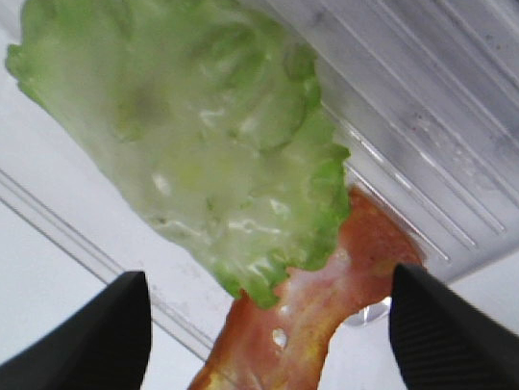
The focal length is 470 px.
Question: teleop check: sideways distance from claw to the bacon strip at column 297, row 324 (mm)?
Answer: Best guess: 12 mm right.

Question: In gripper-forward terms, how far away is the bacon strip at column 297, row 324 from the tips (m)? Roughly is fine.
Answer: Roughly 0.05 m ahead of the tips.

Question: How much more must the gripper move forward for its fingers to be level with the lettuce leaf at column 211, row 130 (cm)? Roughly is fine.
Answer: Approx. 3 cm.

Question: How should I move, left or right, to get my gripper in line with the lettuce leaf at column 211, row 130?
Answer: Should be left.

